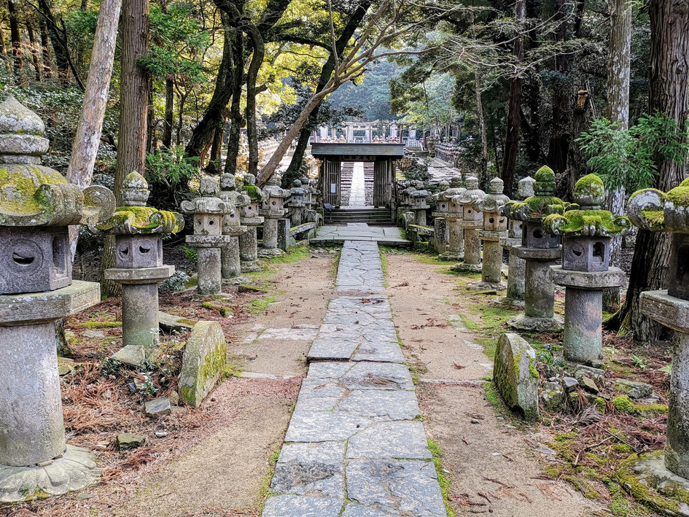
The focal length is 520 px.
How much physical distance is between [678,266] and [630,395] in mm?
1620

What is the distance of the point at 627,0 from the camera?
7778 mm

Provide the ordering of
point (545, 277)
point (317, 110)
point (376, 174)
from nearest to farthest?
1. point (545, 277)
2. point (317, 110)
3. point (376, 174)

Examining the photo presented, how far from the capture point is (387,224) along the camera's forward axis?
70.1 ft

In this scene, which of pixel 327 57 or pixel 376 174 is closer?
pixel 327 57

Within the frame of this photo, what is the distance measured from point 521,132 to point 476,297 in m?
11.4

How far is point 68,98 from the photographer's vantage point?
33.3 ft

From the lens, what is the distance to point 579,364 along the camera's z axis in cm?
488

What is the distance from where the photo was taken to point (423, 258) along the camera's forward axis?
45.2 feet

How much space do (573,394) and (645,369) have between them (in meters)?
1.42

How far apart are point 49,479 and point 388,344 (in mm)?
3665

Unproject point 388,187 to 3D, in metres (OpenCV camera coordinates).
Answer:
(1.99, -3.14, 23.40)

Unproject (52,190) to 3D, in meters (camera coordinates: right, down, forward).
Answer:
(-1.64, -0.38, 2.97)

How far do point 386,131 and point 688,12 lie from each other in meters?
36.1

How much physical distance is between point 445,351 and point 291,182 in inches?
546

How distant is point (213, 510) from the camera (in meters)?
2.92

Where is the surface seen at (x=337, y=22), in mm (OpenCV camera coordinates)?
(-215, -7892, 17737)

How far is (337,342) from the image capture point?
5.97 m

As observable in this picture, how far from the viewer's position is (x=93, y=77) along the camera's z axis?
22.3 ft

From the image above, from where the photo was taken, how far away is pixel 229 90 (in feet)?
48.2

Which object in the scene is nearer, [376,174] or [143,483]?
[143,483]

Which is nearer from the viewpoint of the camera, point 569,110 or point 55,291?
point 55,291

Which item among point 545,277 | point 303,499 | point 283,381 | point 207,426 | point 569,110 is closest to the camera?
point 303,499
